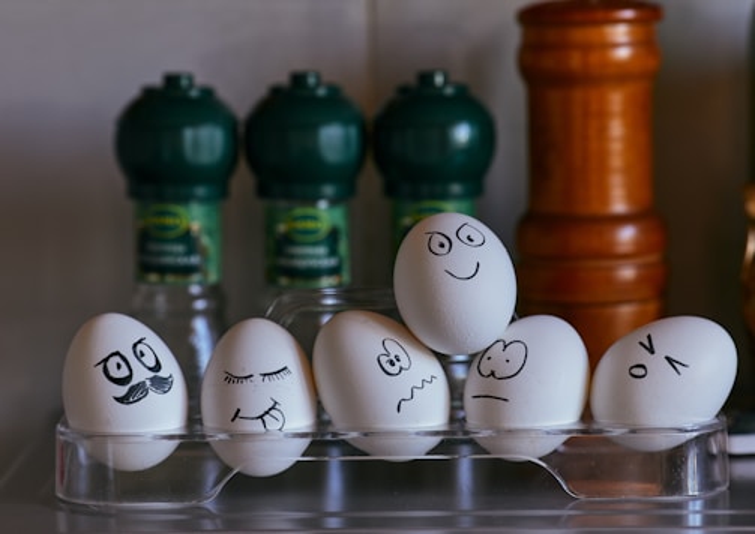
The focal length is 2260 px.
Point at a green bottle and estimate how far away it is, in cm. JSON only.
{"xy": [179, 213], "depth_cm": 94.5}
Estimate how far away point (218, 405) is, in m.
0.81
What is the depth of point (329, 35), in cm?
102.2
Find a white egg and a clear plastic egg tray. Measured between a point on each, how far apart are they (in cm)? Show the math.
White egg: at (258, 398), depth ≈ 80.6 cm
Clear plastic egg tray: at (389, 474), depth ≈ 84.9 cm
Difference in the image plane ≈ 5.6 cm
Depth difference = 84.9 - 80.6 = 4.3 cm
Straight-line distance = √(difference in the image plane² + depth difference²) = √(5.6² + 4.3²) = 7.1 cm
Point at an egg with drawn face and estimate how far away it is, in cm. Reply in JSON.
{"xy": [123, 390], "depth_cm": 80.2}
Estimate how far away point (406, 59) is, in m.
1.02
